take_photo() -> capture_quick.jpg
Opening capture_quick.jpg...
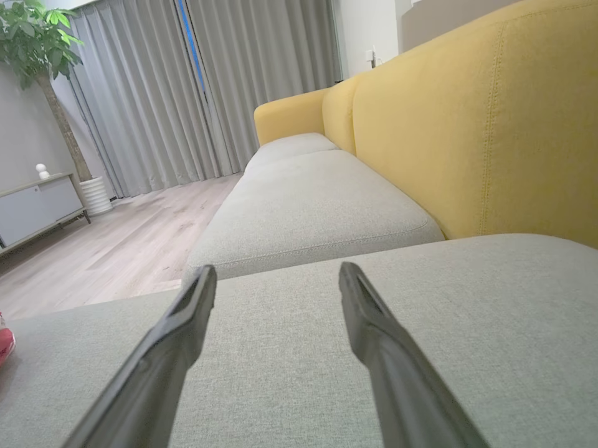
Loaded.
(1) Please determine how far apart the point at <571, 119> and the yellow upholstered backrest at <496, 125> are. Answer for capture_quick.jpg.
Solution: ~0.103 metres
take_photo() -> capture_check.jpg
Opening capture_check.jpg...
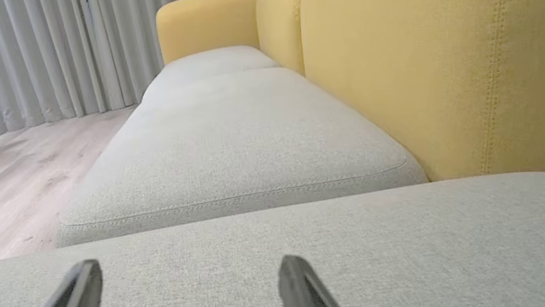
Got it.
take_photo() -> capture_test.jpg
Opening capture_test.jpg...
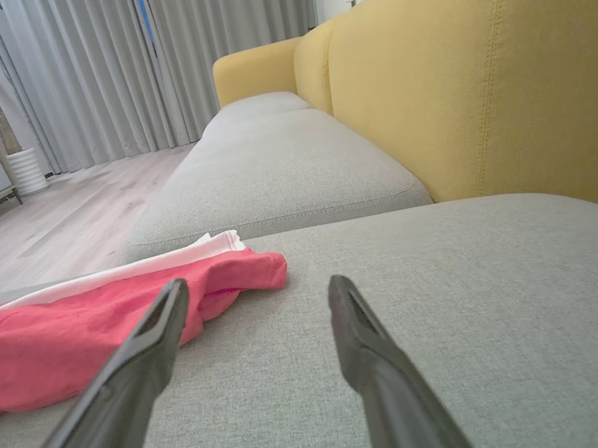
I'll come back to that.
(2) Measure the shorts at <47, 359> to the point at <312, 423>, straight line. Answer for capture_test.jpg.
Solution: ~0.171 metres
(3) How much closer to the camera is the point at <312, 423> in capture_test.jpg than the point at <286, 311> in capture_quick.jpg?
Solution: 0.160 metres
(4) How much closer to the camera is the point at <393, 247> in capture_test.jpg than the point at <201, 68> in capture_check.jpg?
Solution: 1.548 metres
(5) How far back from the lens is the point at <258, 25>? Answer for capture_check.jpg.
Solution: ~2.620 metres
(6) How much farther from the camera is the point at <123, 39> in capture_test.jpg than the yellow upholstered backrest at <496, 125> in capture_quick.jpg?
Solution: 2.609 metres
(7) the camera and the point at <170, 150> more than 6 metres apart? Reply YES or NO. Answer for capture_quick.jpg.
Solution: NO
